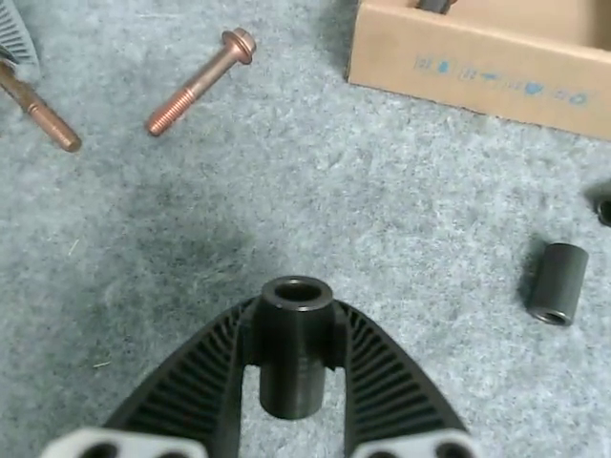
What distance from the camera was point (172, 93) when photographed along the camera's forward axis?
234 millimetres

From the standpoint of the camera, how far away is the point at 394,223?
21.0 centimetres

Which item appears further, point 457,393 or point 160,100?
point 160,100

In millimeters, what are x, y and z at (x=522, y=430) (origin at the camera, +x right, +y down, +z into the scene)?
(85, 83, 178)

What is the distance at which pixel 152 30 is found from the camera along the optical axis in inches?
9.82

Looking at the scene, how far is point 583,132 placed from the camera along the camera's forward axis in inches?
8.93

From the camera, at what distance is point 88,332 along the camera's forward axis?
7.35 inches

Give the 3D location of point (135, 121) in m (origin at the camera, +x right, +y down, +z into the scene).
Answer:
(-0.095, -0.057, 0.227)

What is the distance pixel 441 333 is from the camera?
0.629 feet

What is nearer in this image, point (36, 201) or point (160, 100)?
point (36, 201)

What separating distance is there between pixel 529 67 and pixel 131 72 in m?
0.204

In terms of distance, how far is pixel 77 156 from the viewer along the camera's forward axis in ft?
0.716

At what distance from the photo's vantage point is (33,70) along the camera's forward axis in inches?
9.13

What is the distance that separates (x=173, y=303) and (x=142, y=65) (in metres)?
0.137

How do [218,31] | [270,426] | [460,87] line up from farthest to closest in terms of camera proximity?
[218,31], [460,87], [270,426]

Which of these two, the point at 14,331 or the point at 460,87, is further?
the point at 460,87

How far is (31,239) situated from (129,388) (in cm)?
8.6

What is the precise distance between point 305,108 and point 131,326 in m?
0.139

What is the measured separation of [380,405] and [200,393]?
36 mm

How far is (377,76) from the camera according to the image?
0.748 feet

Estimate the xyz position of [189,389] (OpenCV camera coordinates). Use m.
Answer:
(-0.025, 0.032, 0.087)

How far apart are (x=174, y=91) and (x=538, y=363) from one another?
22.4cm

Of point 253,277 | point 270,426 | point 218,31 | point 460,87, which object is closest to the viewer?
point 270,426
